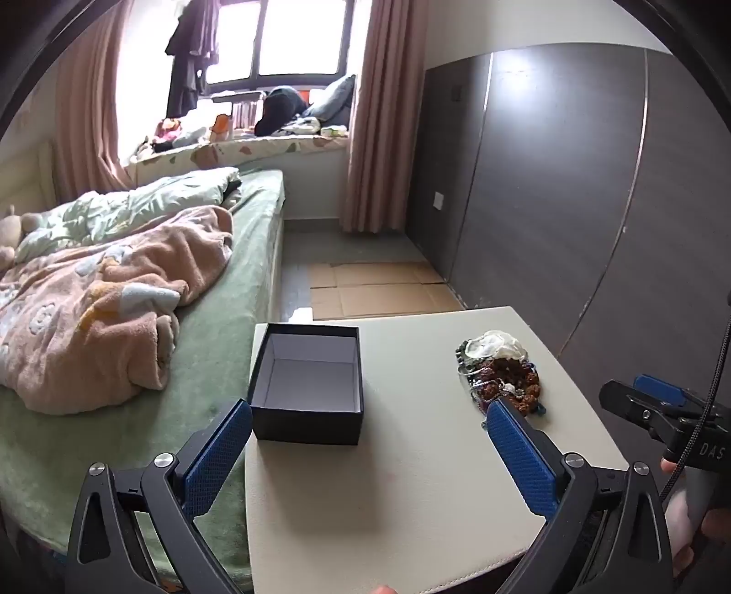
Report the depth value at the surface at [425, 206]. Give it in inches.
61in
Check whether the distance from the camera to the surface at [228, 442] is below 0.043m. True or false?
false
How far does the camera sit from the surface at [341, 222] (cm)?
170cm
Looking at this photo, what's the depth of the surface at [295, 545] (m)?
0.17m
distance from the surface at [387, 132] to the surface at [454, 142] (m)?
0.42m
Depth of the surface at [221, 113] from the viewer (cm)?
123cm
